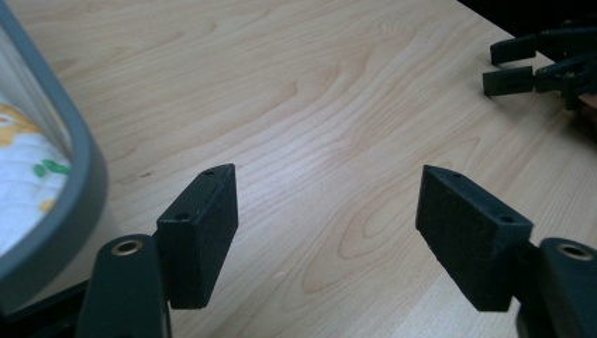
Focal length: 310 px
<question>Estimate how far from the lens the spot at pixel column 508, row 268 is.</question>
<answer>0.068 metres</answer>
<question>Tell me: the spot at pixel column 380, row 106 or the spot at pixel column 28, row 65, which is nearer the camera?</question>
<answer>the spot at pixel column 28, row 65</answer>
<question>How far away from the viewer does the spot at pixel column 323, row 318 sit?</question>
<answer>0.156 metres</answer>
<question>Is the camera more than 0.4 metres away from the spot at pixel column 327, row 119?</question>
<answer>no</answer>
<question>Determine the distance from the spot at pixel column 323, row 318 to the spot at pixel column 327, row 119.</question>
<answer>0.142 metres</answer>
<question>Report the point-to-point distance between the spot at pixel column 380, row 106 and the spot at pixel column 508, row 268.</question>
<answer>0.207 metres</answer>
<question>How far off is the spot at pixel column 155, row 157 from whoever took this picture?</question>
<answer>0.187 metres</answer>
